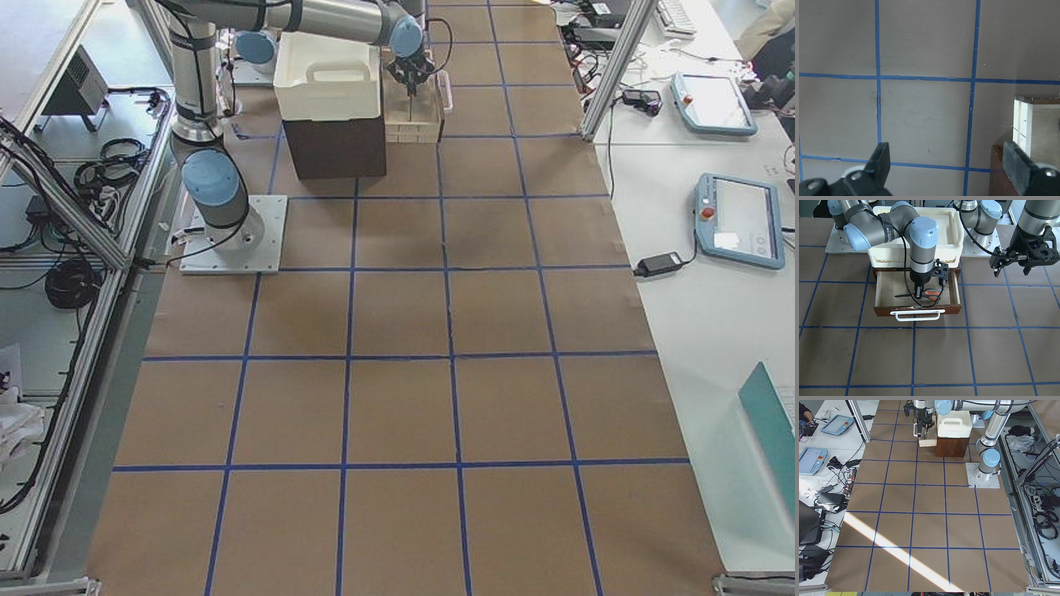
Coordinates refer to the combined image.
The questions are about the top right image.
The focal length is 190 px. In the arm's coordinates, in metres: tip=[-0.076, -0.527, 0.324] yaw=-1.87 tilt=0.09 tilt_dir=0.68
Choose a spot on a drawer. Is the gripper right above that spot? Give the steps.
Drawer: pixel (1039, 122)
Going straight down, the gripper lands at: (949, 92)
Error right in the picture ≈ 0.166 m
Error up in the picture ≈ -0.039 m
Picture right, in the arm's axes = (cos(yaw), sin(yaw)) = (cos(-1.87), sin(-1.87)) = (-0.295, -0.956)
Picture up, in the arm's axes = (-sin(yaw), cos(yaw)) = (0.956, -0.295)
Move = error right × picture right + error up × picture up = 0.166 × (-0.295, -0.956) + (-0.039) × (0.956, -0.295) = (-0.086, -0.147) m
New position = tip + move = (-0.076, -0.527) + (-0.086, -0.147) = (-0.162, -0.674) m
Length of the move = √((-0.086)² + (-0.147)²) = 0.170 m
Lined up (within 0.02 m)? 0.170 ≥ 0.02, so no
